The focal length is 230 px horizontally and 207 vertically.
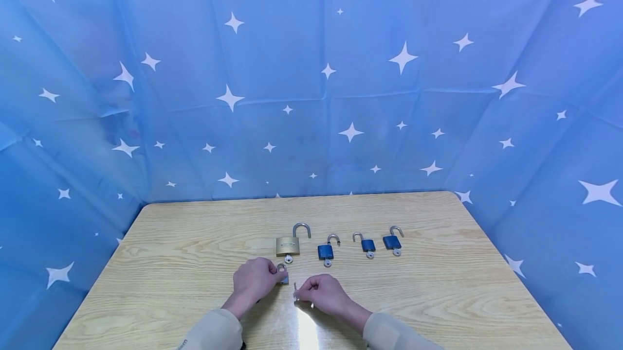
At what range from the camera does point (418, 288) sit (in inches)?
20.41

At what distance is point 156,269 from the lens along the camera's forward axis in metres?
0.560

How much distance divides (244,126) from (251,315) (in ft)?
1.534

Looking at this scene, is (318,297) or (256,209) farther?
(256,209)

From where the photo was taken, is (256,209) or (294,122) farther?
(256,209)

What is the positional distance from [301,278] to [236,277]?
0.152 meters

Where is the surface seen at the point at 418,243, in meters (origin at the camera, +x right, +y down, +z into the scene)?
(0.297, 0.199, 0.599)

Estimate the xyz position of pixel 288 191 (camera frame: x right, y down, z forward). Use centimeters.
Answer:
(-5.3, 6.0, 72.6)

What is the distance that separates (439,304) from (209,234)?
0.586 m

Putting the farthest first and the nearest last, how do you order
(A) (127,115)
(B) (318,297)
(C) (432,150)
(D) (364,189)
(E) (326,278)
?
(D) (364,189) > (C) (432,150) > (A) (127,115) > (E) (326,278) > (B) (318,297)

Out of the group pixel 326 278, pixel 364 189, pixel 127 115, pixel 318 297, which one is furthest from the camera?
pixel 364 189

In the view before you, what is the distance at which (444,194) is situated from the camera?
73.3 cm

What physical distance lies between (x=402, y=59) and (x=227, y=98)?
1.239ft

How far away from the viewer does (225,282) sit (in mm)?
541

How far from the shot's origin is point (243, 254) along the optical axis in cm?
59.3

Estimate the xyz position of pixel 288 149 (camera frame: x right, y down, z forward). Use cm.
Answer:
(-4.5, -7.5, 61.1)

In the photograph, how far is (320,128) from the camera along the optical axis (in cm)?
57.1

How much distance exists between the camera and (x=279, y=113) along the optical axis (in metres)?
0.541

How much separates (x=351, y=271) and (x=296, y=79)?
0.502 m

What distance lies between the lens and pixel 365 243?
0.601 meters

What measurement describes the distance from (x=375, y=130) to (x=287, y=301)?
494 millimetres

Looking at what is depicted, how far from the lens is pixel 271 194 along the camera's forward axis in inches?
28.86

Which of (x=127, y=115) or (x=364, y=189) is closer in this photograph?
(x=127, y=115)
